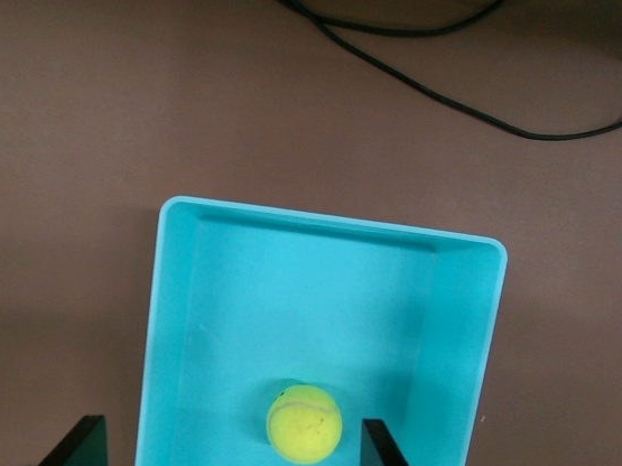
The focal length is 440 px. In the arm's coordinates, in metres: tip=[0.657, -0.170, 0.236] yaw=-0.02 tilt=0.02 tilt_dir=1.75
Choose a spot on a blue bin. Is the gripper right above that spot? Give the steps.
Blue bin: pixel (271, 299)
Where the gripper would land: (253, 310)
Error right in the image ≈ 0.017 m
Error up in the image ≈ 0.010 m
Image right, in the arm's axes = (cos(yaw), sin(yaw)) = (cos(-0.02), sin(-0.02)) = (1.000, -0.020)
Image up, in the arm's axes = (-sin(yaw), cos(yaw)) = (0.020, 1.000)
Move = error right * image right + error up * image up = 0.017 * (1.000, -0.020) + 0.010 * (0.020, 1.000) = (0.017, 0.010) m
Goal = tip + move = (0.657, -0.170) + (0.017, 0.010) = (0.674, -0.160) m
Length of the move = sqrt(0.017^2 + 0.010^2) = 0.01972 m
Lined up (within 0.02 m)? 0.01972 < 0.02, so yes
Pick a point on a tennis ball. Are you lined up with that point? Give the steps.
Tennis ball: pixel (304, 422)
Where the gripper would land: (253, 310)
Error right in the image ≈ 0.042 m
Error up in the image ≈ -0.081 m
Image right, in the arm's axes = (cos(yaw), sin(yaw)) = (cos(-0.02), sin(-0.02)) = (1.000, -0.020)
Image up, in the arm's axes = (-sin(yaw), cos(yaw)) = (0.020, 1.000)
Move = error right * image right + error up * image up = 0.042 * (1.000, -0.020) + (-0.081) * (0.020, 1.000) = (0.040, -0.082) m
Goal = tip + move = (0.657, -0.170) + (0.040, -0.082) = (0.697, -0.252) m
Length of the move = sqrt(0.040^2 + (-0.082)^2) = 0.091 m
Lined up (within 0.02 m)? 0.091 >= 0.02, so no
